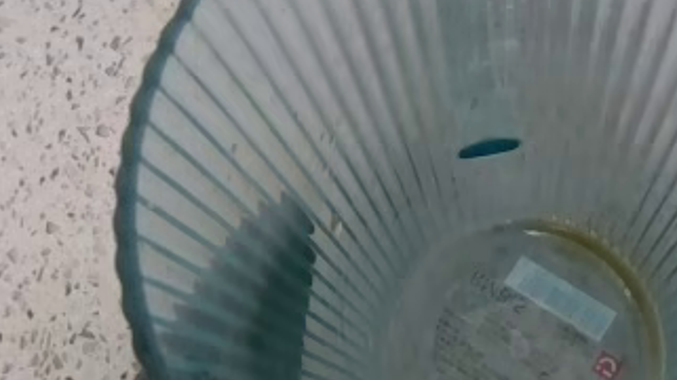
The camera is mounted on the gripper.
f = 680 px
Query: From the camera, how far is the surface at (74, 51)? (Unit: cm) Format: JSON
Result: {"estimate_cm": 23.7}
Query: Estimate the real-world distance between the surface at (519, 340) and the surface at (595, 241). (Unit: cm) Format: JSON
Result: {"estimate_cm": 2.8}
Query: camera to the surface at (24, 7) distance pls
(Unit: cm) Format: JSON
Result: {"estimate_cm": 25.0}
